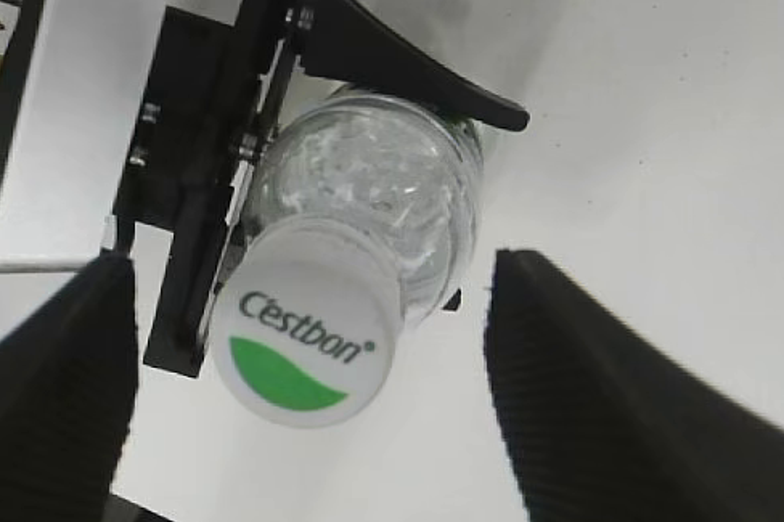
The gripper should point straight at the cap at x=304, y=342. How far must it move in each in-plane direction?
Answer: Go 2 millimetres to the left and 6 millimetres down.
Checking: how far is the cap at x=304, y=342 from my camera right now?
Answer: Approximately 124 millimetres.
